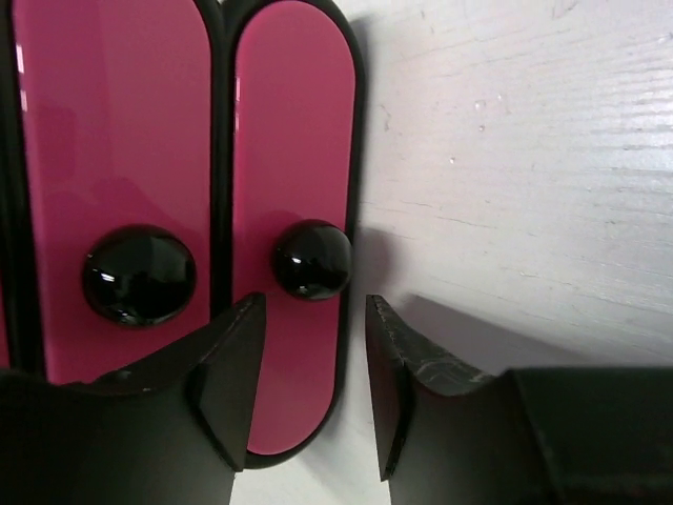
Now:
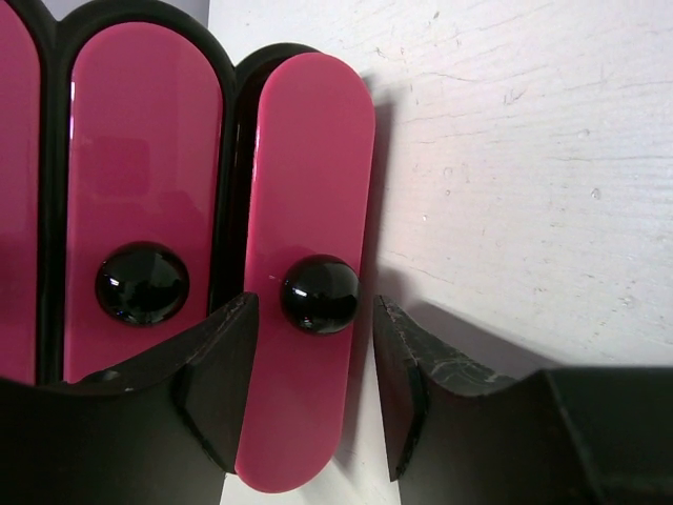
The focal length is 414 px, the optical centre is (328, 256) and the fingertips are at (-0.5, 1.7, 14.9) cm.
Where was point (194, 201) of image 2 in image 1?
[188, 171]
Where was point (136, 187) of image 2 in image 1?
[115, 161]
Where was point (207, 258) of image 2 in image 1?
[207, 234]
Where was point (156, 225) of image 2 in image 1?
[145, 203]
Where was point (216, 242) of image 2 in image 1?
[215, 215]
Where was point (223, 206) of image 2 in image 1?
[221, 174]
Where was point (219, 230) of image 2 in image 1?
[218, 203]
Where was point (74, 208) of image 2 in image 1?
[38, 195]
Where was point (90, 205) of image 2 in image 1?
[59, 189]
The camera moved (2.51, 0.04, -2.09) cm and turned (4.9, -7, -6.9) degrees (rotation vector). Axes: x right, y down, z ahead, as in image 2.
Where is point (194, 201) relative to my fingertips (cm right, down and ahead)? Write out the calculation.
Same point in image 1: (188, 171)
Lens distortion: small
Without the rotation = (188, 171) rotated by (-4.9, 7, 6.9) degrees = (252, 197)
Disparity in x = 252 - 194 = 58 px
Pixels from centre = 252 - 328 = -76 px
Depth = (focal length × move right - pixels from centre × move ahead) / disparity = (414 × 2.51 - (-76) × (-2.09)) / 58 = (1039.14 - 158.84) / 58 = 880.3 / 58 = 15.2 cm
Right of the camera = (x - centre x) × depth / focal length = (194 - 328) × 15.2 / 414 = -4.9 cm
Down from the camera = (y - centre y) × depth / focal length = (201 - 256) × 15.2 / 414 = -2.0 cm
Offset = (right, down, depth) - fingertips = (-4.9, -2.0, 15.2) - (-0.5, 1.7, 14.9) = (-4.4, -3.7, 0.3) cm
Between the fingers? no
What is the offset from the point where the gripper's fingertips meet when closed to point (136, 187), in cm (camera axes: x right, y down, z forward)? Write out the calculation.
Same point in image 1: (115, 161)
Lens distortion: small
Without the rotation = (115, 161) rotated by (-4.9, 7, 6.9) degrees = (188, 181)
Disparity in x = 188 - 136 = 52 px
Pixels from centre = 188 - 328 = -140 px
Depth = (focal length × move right - pixels from centre × move ahead) / disparity = (414 × 2.51 - (-140) × (-2.09)) / 52 = (1039.14 - 292.6) / 52 = 746.54 / 52 = 14.4 cm
Right of the camera = (x - centre x) × depth / focal length = (136 - 328) × 14.4 / 414 = -6.7 cm
Down from the camera = (y - centre y) × depth / focal length = (187 - 256) × 14.4 / 414 = -2.4 cm
Offset = (right, down, depth) - fingertips = (-6.7, -2.4, 14.4) - (-0.5, 1.7, 14.9) = (-6.2, -4.1, -0.5) cm
Between the fingers? no
